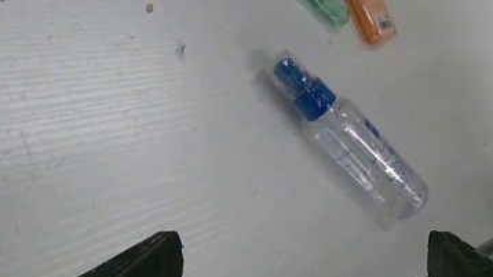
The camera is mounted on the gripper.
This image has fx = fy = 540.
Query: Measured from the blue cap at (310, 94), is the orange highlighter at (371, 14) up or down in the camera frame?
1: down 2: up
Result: 2
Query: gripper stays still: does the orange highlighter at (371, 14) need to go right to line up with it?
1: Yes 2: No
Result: 2
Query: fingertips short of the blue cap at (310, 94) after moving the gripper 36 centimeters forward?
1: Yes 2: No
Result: 2
